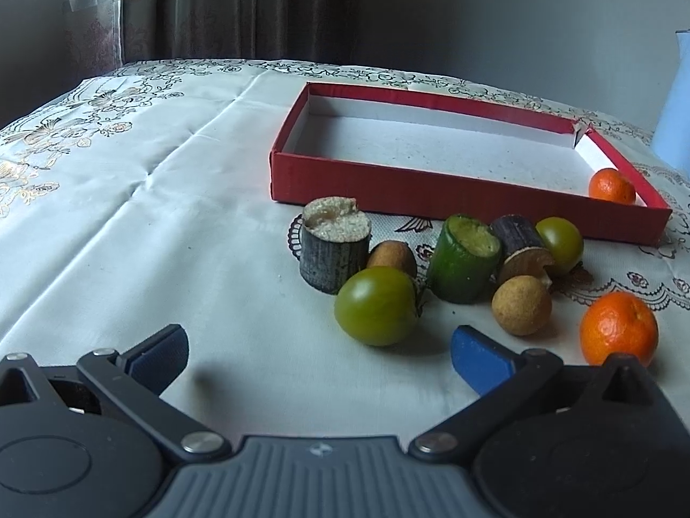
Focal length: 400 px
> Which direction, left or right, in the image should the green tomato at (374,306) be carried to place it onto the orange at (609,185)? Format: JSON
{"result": "right"}
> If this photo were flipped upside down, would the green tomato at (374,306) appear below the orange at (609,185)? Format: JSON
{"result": "no"}
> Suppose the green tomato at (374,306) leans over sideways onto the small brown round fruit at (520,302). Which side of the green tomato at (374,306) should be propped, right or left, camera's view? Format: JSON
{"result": "right"}
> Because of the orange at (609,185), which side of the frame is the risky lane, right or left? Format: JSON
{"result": "right"}
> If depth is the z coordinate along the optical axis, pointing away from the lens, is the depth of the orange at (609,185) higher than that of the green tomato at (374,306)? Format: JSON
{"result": "yes"}
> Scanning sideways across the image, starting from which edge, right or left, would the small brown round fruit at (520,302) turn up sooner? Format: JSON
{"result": "right"}
